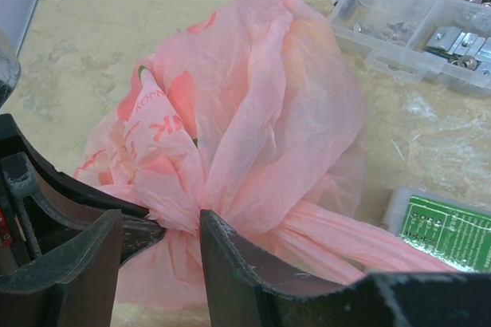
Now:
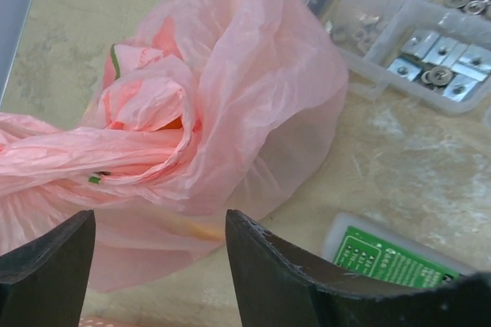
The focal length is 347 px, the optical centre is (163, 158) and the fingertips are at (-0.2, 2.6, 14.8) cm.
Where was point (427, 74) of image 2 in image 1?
[455, 63]
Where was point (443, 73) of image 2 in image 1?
[468, 62]
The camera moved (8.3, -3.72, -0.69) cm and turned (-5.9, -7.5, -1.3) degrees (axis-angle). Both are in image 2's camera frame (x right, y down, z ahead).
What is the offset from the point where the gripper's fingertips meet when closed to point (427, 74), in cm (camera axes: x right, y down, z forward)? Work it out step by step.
Match in image 1: (455, 63)
Lens distortion: small
Without the rotation = (455, 63) rotated by (5.9, 7.5, 1.3) degrees = (559, 16)
Disparity in x = 559 - 427 = 132 px
Pixels from centre = 559 - 163 = 396 px
Depth = (focal length * move right - pixels from centre * move ahead) / disparity = (347 * 8.3 - 396 * (-0.69)) / 132 = (2880.1 - (-273.24)) / 132 = 3153.34 / 132 = 23.9 cm
Right of the camera ~ 18.5 cm
Down from the camera ~ -5.9 cm
From the fingertips = (right, down, depth) - fingertips = (18.5, -5.9, 23.9) - (-0.2, 2.6, 14.8) = (18.7, -8.5, 9.1) cm
If I closed now, would that point be between the fingertips? no
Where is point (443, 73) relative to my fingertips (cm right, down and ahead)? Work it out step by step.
Match in image 1: (468, 62)
Lens distortion: small
Without the rotation = (468, 62) rotated by (5.9, 7.5, 1.3) degrees = (577, 14)
Disparity in x = 577 - 443 = 134 px
Pixels from centre = 577 - 163 = 414 px
Depth = (focal length * move right - pixels from centre * move ahead) / disparity = (347 * 8.3 - 414 * (-0.69)) / 134 = (2880.1 - (-285.66)) / 134 = 3165.76 / 134 = 23.6 cm
Right of the camera ~ 19.3 cm
Down from the camera ~ -5.9 cm
From the fingertips = (right, down, depth) - fingertips = (19.3, -5.9, 23.6) - (-0.2, 2.6, 14.8) = (19.5, -8.5, 8.8) cm
If I closed now, would that point be between the fingertips? no
